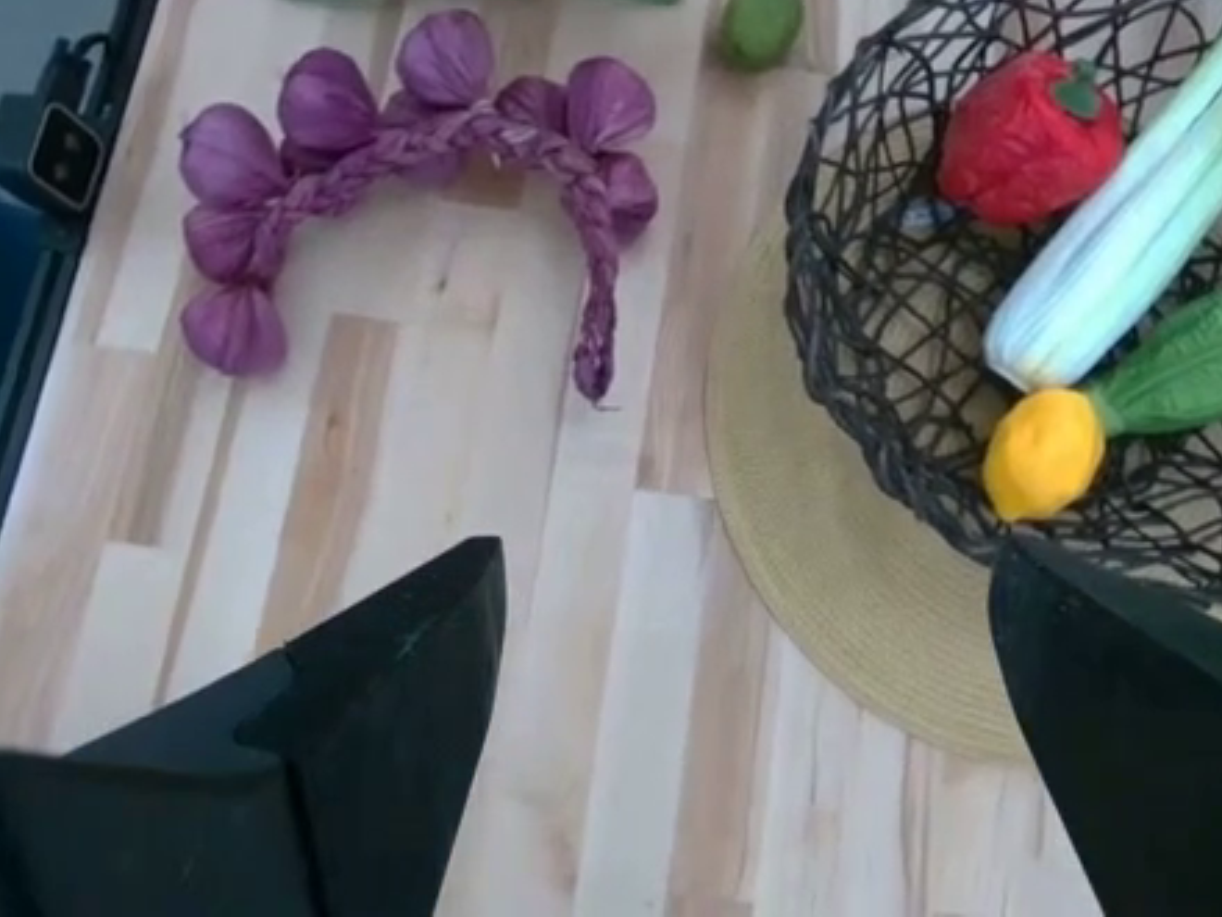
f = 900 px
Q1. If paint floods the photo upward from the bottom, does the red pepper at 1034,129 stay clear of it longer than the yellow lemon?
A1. Yes.

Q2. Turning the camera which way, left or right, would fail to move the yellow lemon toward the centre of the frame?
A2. Left.

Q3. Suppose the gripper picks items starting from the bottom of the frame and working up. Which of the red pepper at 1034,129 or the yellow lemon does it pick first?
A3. The yellow lemon.

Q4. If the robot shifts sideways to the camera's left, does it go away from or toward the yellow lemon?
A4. Away from.

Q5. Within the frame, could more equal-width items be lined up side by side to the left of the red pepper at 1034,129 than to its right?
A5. Yes.

